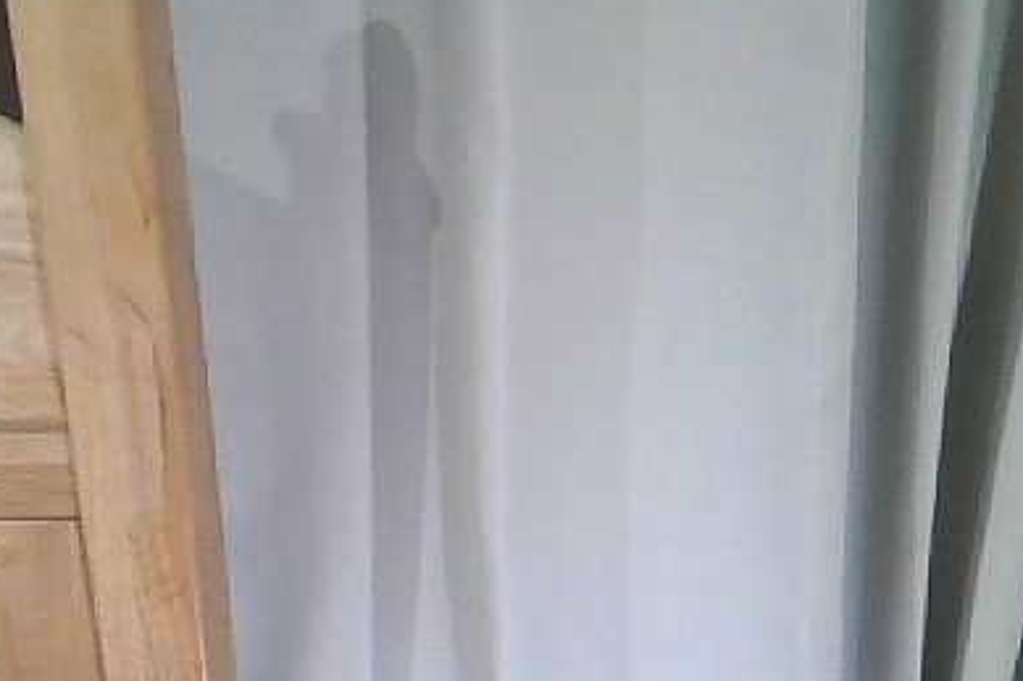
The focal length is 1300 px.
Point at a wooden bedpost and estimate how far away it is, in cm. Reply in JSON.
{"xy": [88, 14], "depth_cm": 61.5}
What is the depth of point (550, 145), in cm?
75.9
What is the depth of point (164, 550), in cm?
72.0
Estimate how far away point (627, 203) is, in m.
0.787
